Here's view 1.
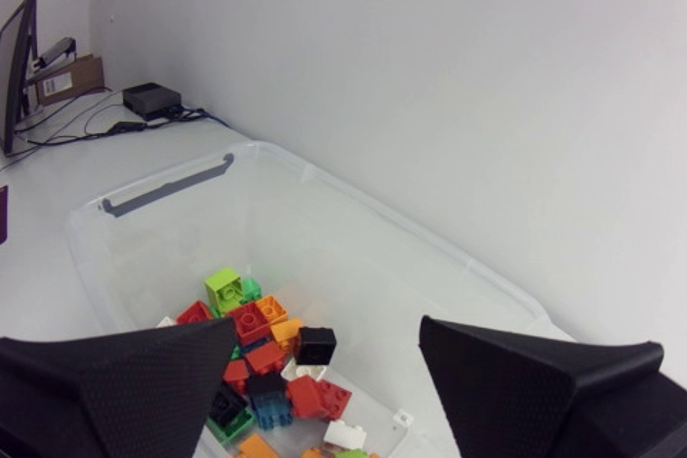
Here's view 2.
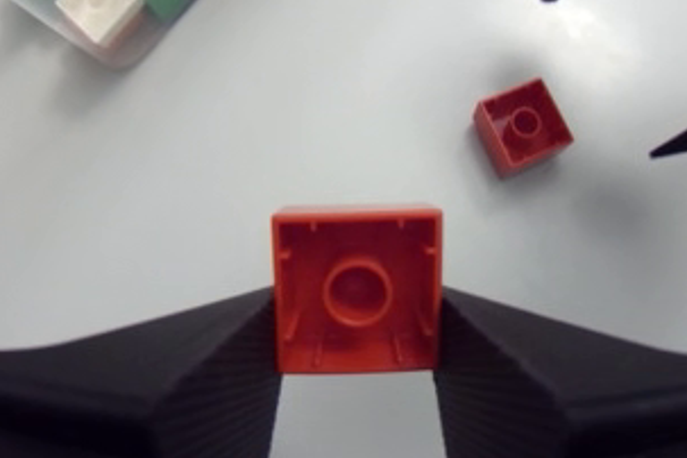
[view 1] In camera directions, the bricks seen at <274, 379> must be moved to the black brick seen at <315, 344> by 0.035 metres right, 0.030 metres up and 0.011 metres forward.
